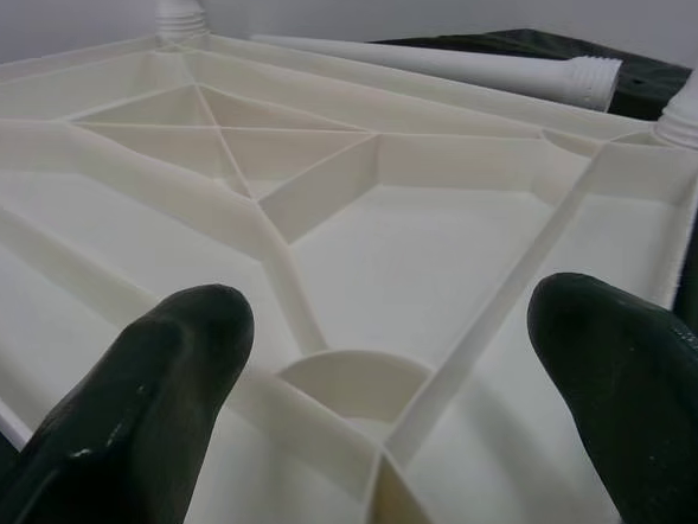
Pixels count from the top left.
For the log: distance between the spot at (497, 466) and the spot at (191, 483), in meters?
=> 0.084
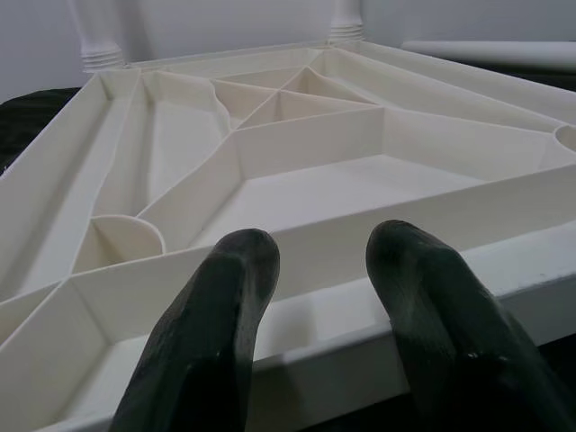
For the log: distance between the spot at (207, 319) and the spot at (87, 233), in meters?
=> 0.091
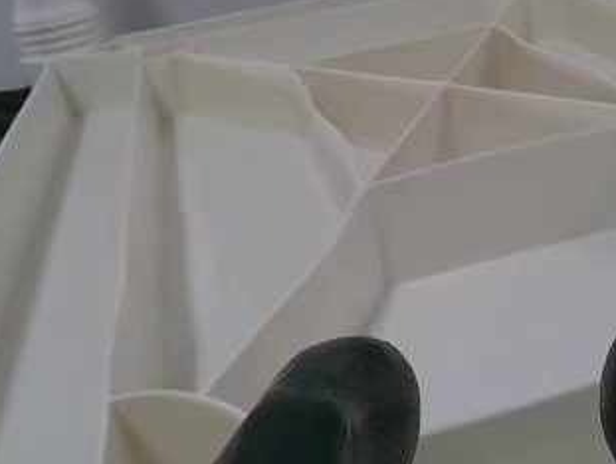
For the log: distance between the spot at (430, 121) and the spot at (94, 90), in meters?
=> 0.190
